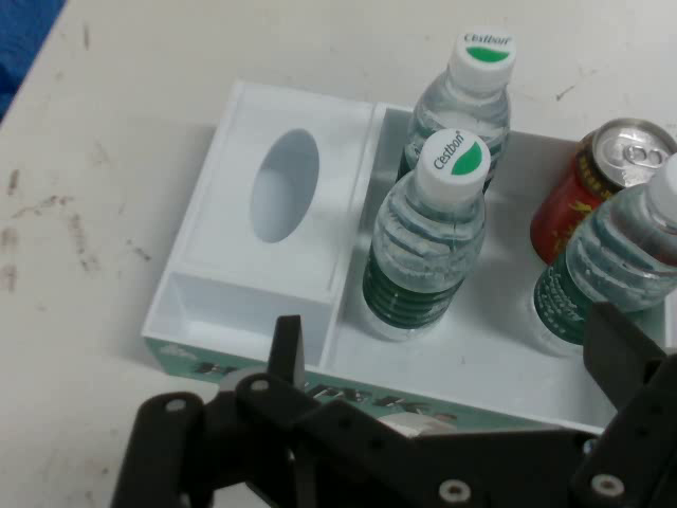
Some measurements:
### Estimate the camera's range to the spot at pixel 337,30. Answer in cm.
Along the camera's viewing axis, the spot at pixel 337,30 is 58.1 centimetres out.

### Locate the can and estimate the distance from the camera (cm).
586,189, 38.6 centimetres

